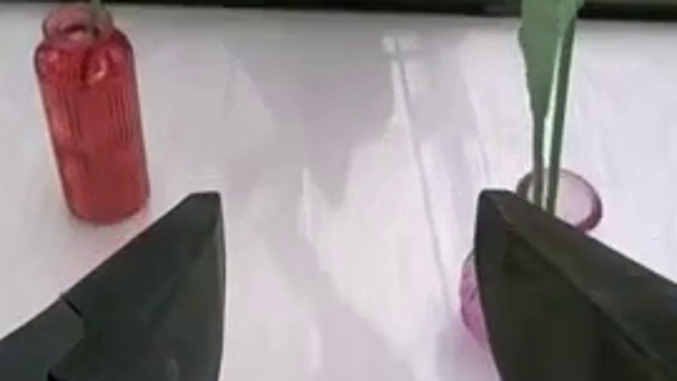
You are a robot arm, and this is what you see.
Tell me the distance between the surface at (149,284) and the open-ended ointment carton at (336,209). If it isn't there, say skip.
skip
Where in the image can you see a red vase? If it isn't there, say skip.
(96,114)
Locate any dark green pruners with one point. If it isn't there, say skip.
skip
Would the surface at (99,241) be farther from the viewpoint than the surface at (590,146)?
no
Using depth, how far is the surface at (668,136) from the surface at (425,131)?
165mm
